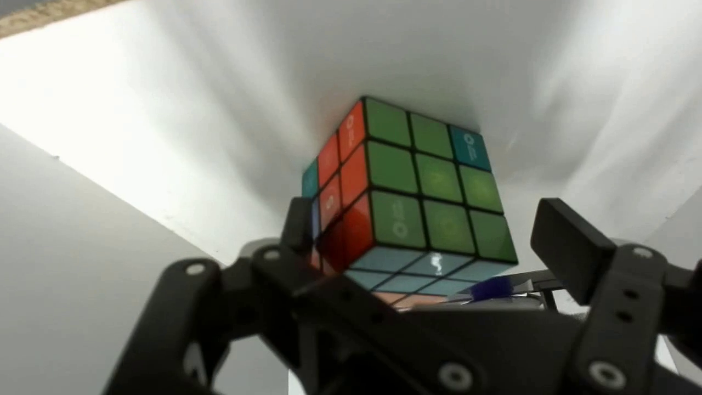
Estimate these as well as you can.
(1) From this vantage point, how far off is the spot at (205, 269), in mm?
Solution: About 104 millimetres.
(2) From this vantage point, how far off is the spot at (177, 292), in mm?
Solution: About 95 millimetres.
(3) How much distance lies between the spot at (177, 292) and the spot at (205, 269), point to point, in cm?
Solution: They're about 1.1 centimetres apart.
